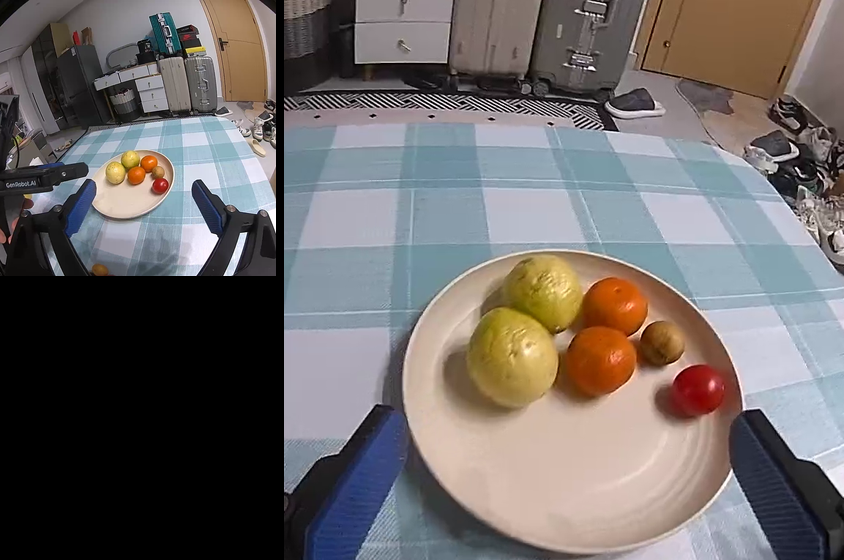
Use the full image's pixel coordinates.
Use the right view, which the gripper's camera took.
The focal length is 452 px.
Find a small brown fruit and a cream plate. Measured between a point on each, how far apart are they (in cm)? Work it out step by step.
Small brown fruit: pixel (662, 341), depth ≈ 26.8 cm
Cream plate: pixel (581, 488), depth ≈ 22.0 cm
Difference across the image ≈ 8.8 cm
Depth difference = 26.8 - 22.0 = 4.8 cm
Total distance = sqrt(difference across the image^2 + depth difference^2) = sqrt(8.8^2 + 4.8^2) = 10.0 cm
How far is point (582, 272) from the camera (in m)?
0.31
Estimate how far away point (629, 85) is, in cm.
179.4
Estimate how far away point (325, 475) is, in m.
0.08
